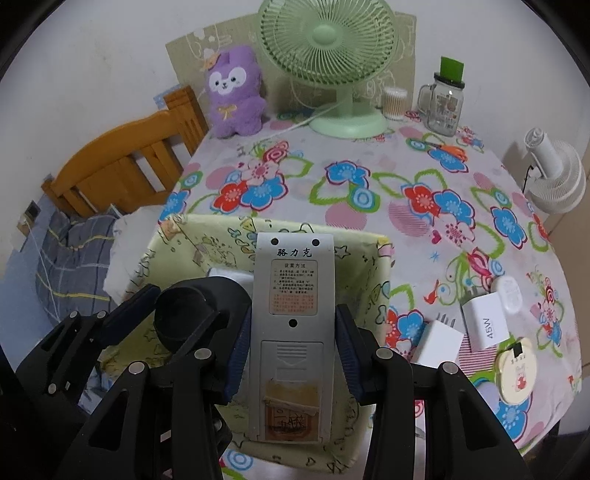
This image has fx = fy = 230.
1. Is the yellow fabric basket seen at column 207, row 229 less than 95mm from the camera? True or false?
False.
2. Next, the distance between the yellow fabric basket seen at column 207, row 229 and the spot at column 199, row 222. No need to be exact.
~9mm.
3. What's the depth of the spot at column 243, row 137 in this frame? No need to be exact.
~448mm.
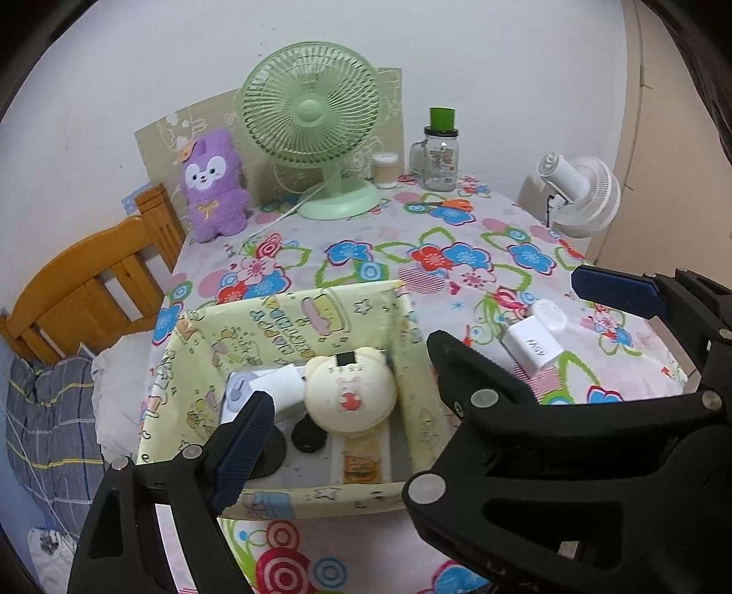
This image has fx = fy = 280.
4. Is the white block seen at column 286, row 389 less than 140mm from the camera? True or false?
False.
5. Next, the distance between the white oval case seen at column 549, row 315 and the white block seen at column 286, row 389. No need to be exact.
~290mm.
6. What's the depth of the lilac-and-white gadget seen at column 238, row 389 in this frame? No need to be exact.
~247mm.
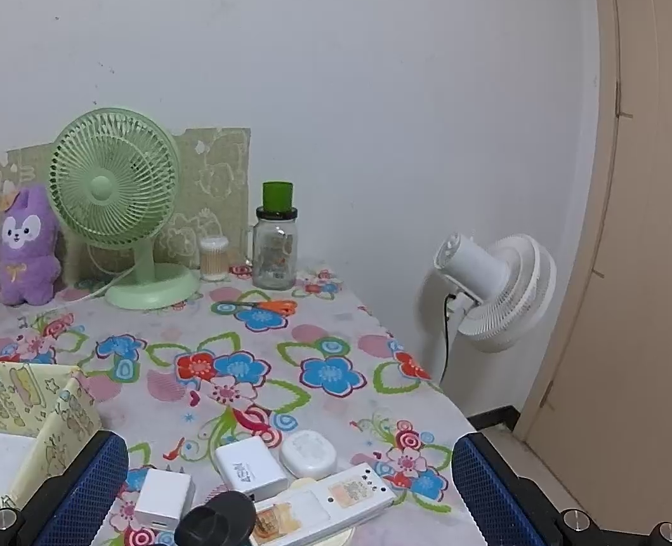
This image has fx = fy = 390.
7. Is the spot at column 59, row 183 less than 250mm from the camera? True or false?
False.
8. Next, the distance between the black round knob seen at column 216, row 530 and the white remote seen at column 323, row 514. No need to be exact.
~80mm.
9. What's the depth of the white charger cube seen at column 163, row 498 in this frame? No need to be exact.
~241mm.
